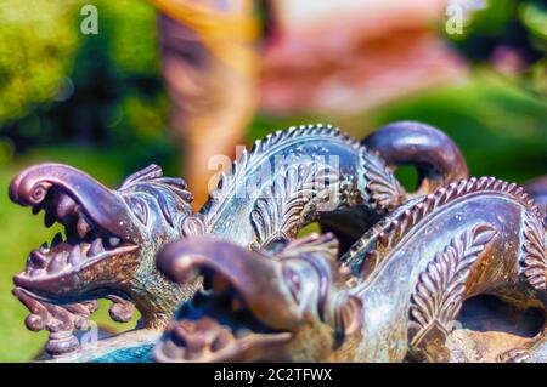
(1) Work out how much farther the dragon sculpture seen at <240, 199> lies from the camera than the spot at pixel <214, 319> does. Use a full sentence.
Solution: The range offset of the dragon sculpture seen at <240, 199> beyond the spot at pixel <214, 319> is 1.0 ft.
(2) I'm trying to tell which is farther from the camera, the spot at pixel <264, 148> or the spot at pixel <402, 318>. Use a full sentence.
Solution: Ranking the spot at pixel <264, 148> and the spot at pixel <402, 318> by depth, the farther comes out as the spot at pixel <264, 148>.
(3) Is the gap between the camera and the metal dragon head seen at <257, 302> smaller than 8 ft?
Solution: Yes
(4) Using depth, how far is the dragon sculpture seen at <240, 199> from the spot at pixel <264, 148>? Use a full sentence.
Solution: The distance separating the dragon sculpture seen at <240, 199> and the spot at pixel <264, 148> is roughly 0.2 ft.
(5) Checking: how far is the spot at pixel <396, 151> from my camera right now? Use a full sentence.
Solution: The image puts the spot at pixel <396, 151> at a depth of 5.0 ft.
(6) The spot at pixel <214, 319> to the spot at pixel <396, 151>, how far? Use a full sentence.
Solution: distance from the spot at pixel <214, 319> to the spot at pixel <396, 151> is roughly 1.6 ft
